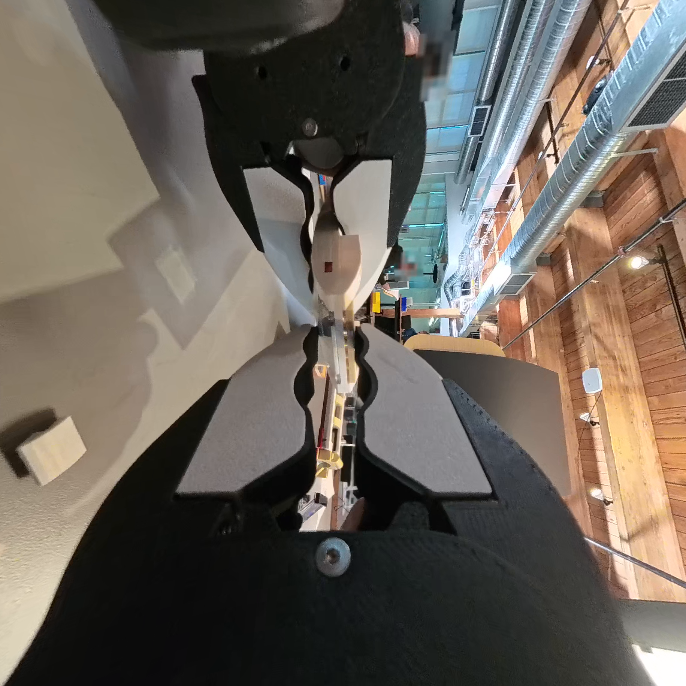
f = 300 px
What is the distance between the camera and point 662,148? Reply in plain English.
I'd estimate 2482 millimetres.
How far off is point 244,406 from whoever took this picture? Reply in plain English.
Depth: 84 millimetres.
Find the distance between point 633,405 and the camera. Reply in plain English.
2969 millimetres or so.
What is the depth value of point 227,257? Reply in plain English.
It's 218 millimetres away.
